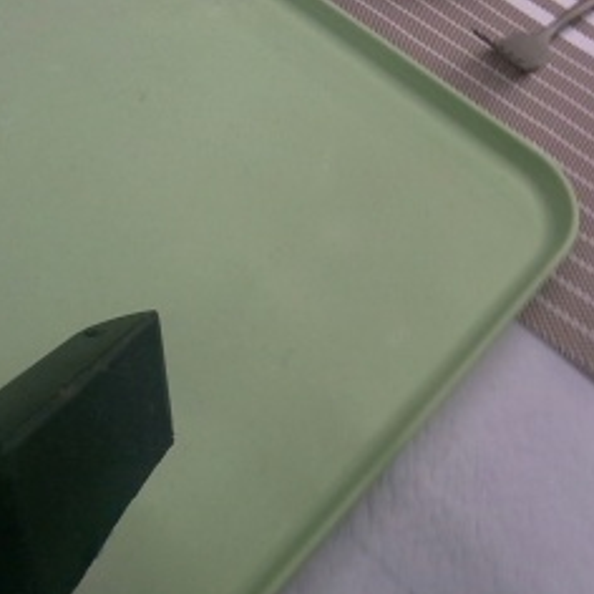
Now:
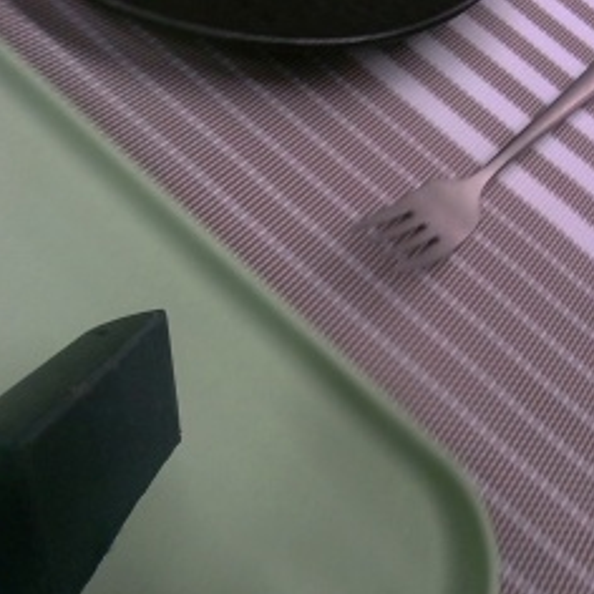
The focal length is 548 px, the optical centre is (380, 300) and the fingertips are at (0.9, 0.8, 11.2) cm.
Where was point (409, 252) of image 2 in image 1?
[503, 70]
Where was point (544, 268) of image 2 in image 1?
out of view
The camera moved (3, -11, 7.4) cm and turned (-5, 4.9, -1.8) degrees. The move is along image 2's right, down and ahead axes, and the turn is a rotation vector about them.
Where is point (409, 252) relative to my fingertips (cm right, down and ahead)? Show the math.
Match in image 1: (503, 70)
Lens distortion: small
Corrected for the turn = (503, 70) rotated by (5, -4.9, 1.8) degrees = (467, 19)
Shift in y = 19 − 252 = -233 px
Pixels from centre = 19 − 300 = -281 px
Depth = (focal length × move down − pixels from centre × move ahead) ÷ shift = (548 × (-11) − (-281) × 7.4) ÷ (-233) = (-6028 − (-2079.4)) ÷ (-233) = -3948.6 ÷ (-233) = 16.9 cm
Right of the camera = (x − centre x) × depth ÷ focal length = (409 − 380) × 16.9 ÷ 548 = 0.9 cm
Down from the camera = (y − centre y) × depth ÷ focal length = (252 − 300) × 16.9 ÷ 548 = -1.5 cm
From the fingertips = (right, down, depth) − fingertips = (0.9, -1.5, 16.9) − (0.9, 0.8, 11.2) = (0.0, -2.3, 5.7) cm
Between the fingers? no
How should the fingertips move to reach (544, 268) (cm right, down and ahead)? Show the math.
Match in image 1: out of view, so can't triangulate
Estimated depth ≈ 18.0 cm
Right of the camera = (x − centre x) × depth ÷ focal length = (544 − 380) × 18.0 ÷ 548 = 5.4 cm
Down from the camera = (y − centre y) × depth ÷ focal length = (268 − 300) × 18.0 ÷ 548 = -1.1 cm
From the fingertips = (right, down, depth) − fingertips = (5.4, -1.1, 18.0) − (0.9, 0.8, 11.2) = (4.5, -1.9, 6.8) cm
Between the fingers? no
